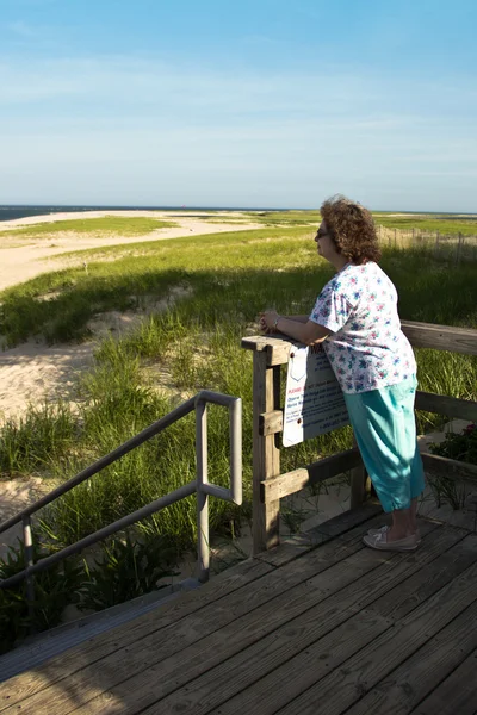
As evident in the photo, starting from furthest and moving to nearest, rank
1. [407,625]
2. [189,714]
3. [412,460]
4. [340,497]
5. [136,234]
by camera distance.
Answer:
1. [136,234]
2. [340,497]
3. [412,460]
4. [407,625]
5. [189,714]

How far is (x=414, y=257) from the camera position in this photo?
66.1ft

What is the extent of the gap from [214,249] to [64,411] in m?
27.3

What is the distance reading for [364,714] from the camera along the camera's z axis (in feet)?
7.36

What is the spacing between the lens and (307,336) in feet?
10.2

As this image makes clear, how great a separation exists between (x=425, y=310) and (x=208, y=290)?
568cm

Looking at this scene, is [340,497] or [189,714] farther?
[340,497]

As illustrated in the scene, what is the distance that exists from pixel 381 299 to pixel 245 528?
7.77 ft

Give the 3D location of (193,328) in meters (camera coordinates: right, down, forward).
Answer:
(-0.70, -0.46, 10.46)

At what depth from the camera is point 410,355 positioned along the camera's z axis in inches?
128

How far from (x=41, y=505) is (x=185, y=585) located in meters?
1.38

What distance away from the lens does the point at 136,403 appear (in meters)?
7.45

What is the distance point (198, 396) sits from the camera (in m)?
2.92

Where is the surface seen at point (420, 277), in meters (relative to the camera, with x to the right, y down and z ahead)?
(3.83, -1.70, 14.09)

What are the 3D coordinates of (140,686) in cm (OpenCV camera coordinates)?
(-35, 118, 240)

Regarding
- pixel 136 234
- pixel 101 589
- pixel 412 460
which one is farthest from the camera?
pixel 136 234

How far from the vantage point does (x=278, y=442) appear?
336 cm

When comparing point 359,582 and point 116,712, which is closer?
point 116,712

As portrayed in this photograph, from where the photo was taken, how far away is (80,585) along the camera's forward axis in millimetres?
4301

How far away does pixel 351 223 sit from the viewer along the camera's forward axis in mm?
3055

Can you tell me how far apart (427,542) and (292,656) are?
124 cm

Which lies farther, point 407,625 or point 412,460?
point 412,460

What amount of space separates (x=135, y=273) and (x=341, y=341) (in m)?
16.4
